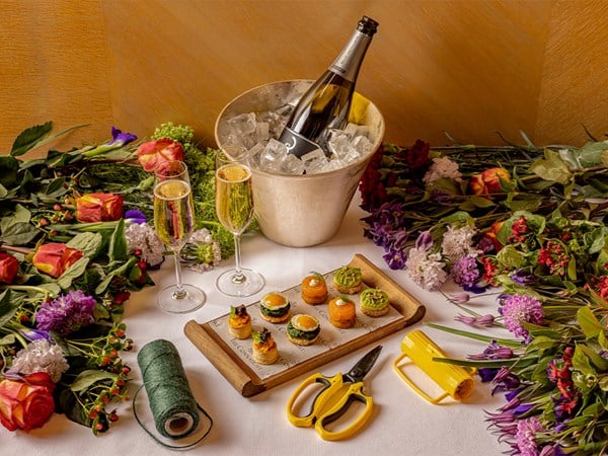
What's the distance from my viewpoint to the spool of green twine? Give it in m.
1.4
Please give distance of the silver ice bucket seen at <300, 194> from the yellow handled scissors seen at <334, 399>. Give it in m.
0.3
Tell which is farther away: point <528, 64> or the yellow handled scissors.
point <528, 64>
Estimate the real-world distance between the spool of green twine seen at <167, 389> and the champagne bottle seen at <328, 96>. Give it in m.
0.5
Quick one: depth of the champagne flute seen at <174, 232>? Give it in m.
1.5
